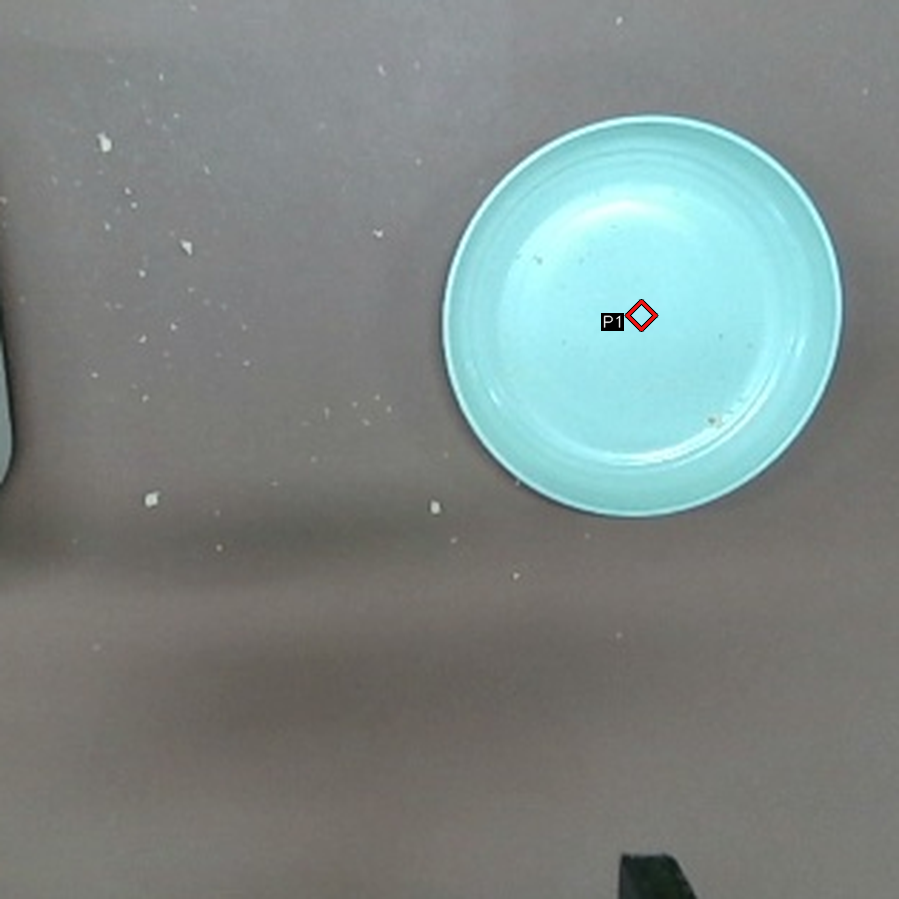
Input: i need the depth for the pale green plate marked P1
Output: 56.7 cm.
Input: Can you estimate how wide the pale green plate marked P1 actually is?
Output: 19.9 cm.
